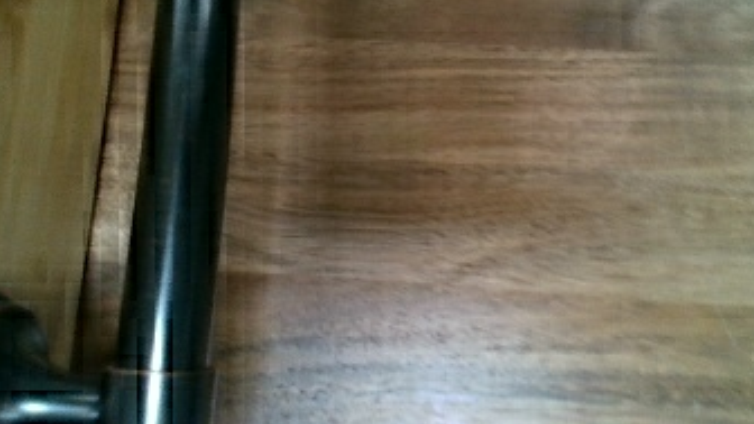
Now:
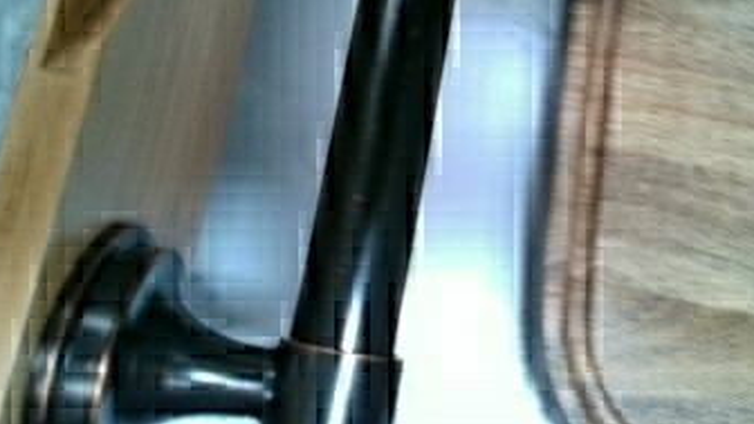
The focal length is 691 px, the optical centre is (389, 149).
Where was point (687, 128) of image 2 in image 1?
hidden
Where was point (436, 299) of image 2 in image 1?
out of view
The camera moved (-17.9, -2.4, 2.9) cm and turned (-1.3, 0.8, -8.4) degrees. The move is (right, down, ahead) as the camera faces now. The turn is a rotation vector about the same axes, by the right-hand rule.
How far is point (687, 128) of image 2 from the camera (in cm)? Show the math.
In image 1: hidden, so can't triangulate
Depth: about 22.0 cm
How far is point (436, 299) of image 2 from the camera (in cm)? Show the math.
In image 1: out of view, so can't triangulate
Depth: about 22.1 cm
